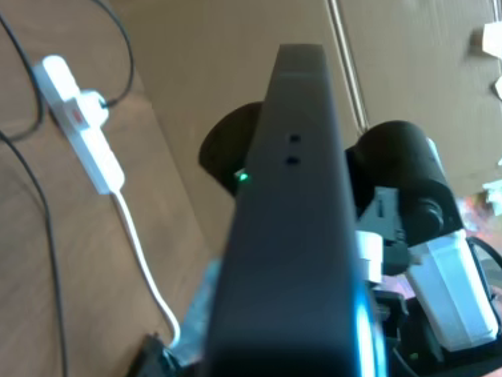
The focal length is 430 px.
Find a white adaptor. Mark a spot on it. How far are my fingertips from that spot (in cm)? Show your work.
Where the fingertips would meet: pixel (276, 375), depth ≈ 9.5 cm
White adaptor: pixel (80, 112), depth ≈ 60.0 cm
Forward = object depth - fingertip depth = 60.0 - 9.5 = 50.5 cm
Right of the fingertips ≈ -27.8 cm
Down from the fingertips ≈ -18.6 cm
Total distance = sqrt(forward^2 + right^2 + down^2) = sqrt(50.5^2 + (-27.8)^2 + (-18.6)^2) = 60.6 cm
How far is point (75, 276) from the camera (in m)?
0.571
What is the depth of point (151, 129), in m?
0.924
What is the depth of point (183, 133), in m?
0.989
